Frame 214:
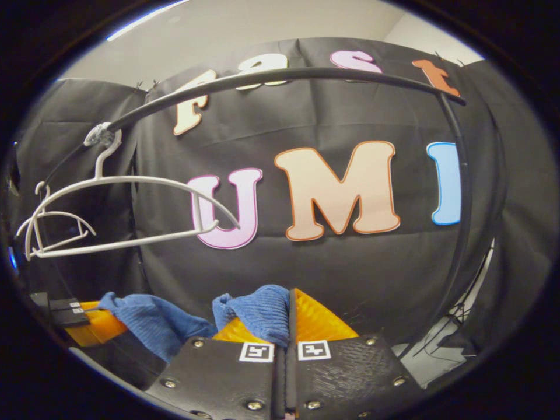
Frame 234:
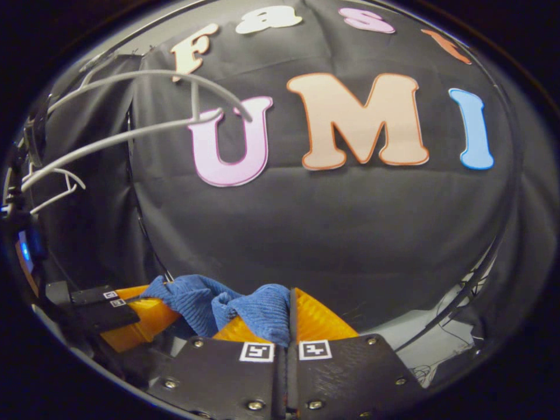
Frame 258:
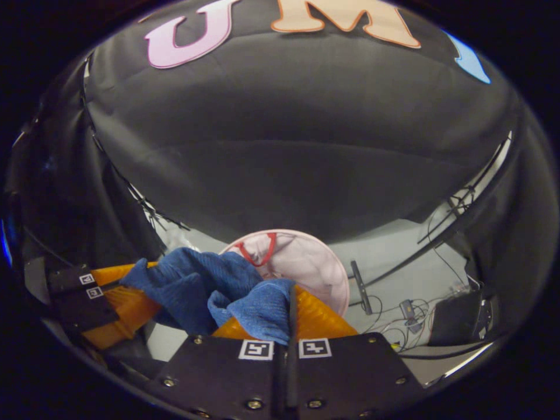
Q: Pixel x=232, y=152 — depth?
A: Roughly 49.9cm.
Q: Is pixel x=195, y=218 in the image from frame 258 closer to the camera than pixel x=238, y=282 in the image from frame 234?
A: No.
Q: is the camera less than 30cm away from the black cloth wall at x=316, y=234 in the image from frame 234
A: No.
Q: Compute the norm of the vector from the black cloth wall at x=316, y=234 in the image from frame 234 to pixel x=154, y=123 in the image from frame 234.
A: Roughly 81.0cm.
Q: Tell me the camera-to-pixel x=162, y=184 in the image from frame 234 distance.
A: Roughly 60.9cm.
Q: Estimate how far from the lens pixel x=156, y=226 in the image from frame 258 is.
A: Roughly 110.7cm.
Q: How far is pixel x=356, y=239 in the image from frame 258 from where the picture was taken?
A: Roughly 99.8cm.
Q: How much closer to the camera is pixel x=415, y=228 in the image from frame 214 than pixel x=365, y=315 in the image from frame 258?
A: 24.2cm.
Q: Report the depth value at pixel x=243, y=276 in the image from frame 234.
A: Roughly 64.7cm.
